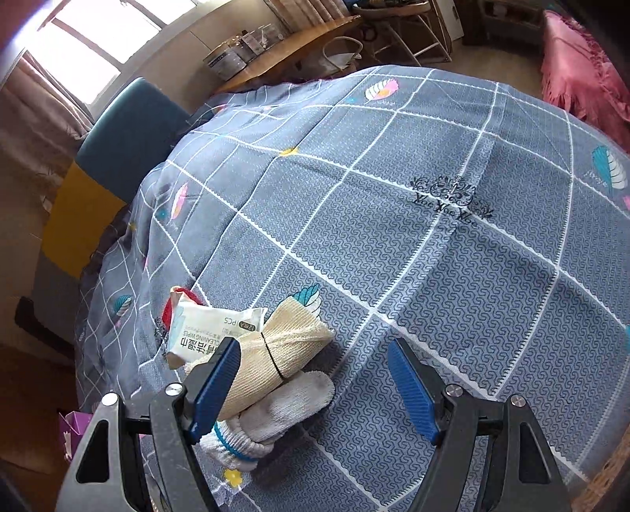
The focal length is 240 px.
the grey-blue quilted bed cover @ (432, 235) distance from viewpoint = 167 mm.
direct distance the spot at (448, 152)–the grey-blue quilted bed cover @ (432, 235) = 94 mm.
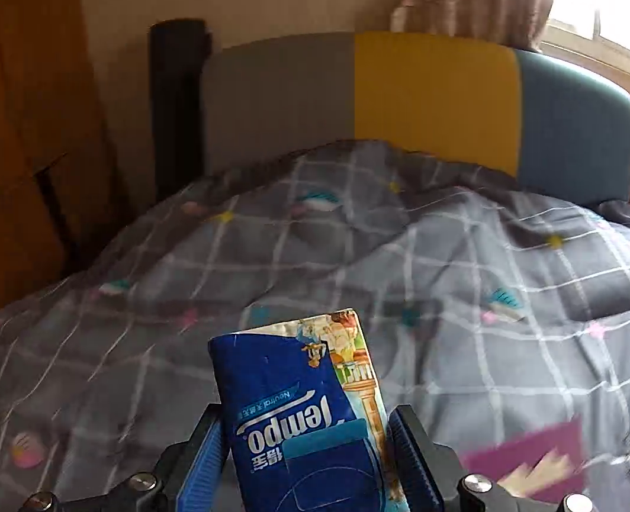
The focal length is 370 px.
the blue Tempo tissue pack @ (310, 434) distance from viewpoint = 98 mm.
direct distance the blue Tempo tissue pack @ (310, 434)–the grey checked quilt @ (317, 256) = 443 mm.
